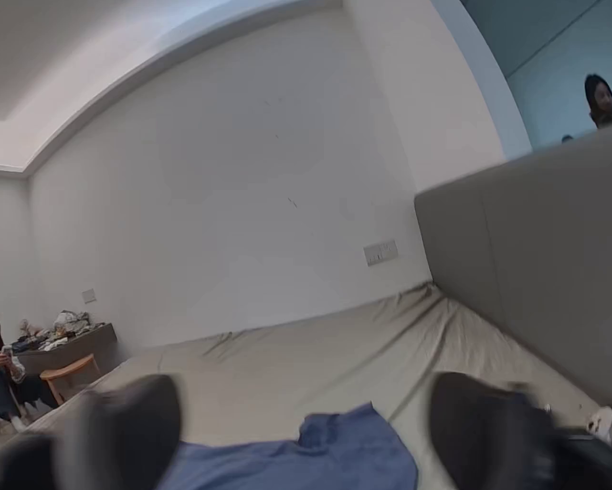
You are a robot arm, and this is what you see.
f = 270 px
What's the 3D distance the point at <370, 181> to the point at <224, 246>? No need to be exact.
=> 0.9 meters
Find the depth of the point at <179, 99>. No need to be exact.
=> 1.5 meters
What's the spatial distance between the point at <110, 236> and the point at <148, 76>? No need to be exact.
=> 1.2 meters
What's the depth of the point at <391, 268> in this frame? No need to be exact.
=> 1.4 meters
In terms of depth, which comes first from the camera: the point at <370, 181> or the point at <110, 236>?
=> the point at <370, 181>
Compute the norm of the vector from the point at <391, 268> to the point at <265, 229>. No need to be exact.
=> 0.7 meters
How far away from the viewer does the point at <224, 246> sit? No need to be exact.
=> 1.5 meters
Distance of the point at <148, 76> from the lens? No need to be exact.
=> 1.5 meters
